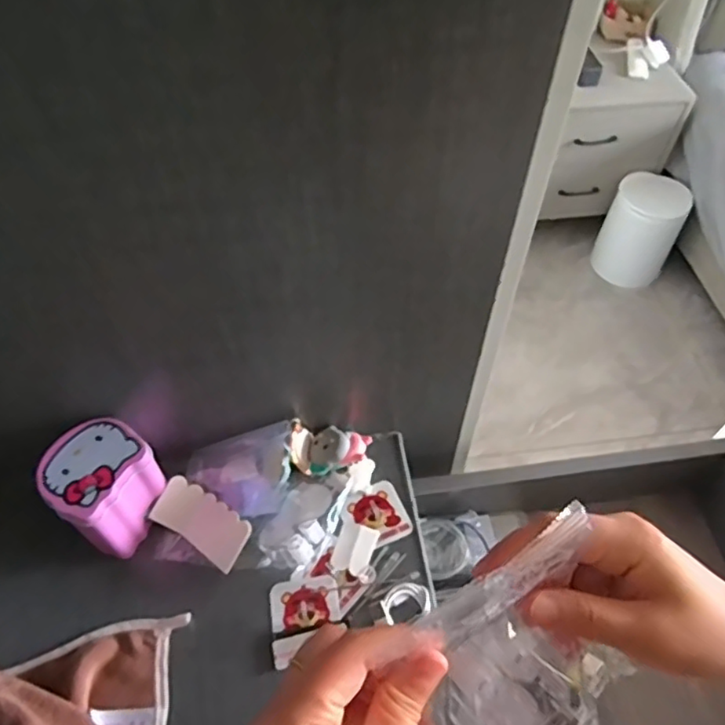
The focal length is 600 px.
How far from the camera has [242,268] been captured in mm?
391

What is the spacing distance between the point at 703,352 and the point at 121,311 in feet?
4.666

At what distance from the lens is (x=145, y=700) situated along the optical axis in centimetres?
44.9

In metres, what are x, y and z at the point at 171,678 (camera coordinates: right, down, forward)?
(-0.147, 0.242, 0.460)

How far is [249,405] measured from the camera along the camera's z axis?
521mm

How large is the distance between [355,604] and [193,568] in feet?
0.460

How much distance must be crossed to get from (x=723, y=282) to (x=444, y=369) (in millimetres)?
1134

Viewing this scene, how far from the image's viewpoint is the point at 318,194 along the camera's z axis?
13.98 inches

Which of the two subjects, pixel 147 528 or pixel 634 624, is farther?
pixel 147 528

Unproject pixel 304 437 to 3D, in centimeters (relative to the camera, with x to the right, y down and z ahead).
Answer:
(-5.3, 6.9, 54.9)

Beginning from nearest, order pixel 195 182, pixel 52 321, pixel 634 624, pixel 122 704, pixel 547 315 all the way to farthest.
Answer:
pixel 634 624 < pixel 195 182 < pixel 52 321 < pixel 122 704 < pixel 547 315

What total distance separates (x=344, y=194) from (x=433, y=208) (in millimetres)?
58

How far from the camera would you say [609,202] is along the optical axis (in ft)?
4.973

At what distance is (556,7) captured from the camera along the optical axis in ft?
0.936

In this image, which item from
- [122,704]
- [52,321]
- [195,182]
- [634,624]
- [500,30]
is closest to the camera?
[634,624]

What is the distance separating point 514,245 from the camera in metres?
0.410

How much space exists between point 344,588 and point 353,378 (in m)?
0.175

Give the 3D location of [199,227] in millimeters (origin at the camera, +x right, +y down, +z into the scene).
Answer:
(-97, -81, 358)

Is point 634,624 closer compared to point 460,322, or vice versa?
point 634,624

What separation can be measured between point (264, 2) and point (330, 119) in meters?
0.064

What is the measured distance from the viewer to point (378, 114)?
1.046 ft

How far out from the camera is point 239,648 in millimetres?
470
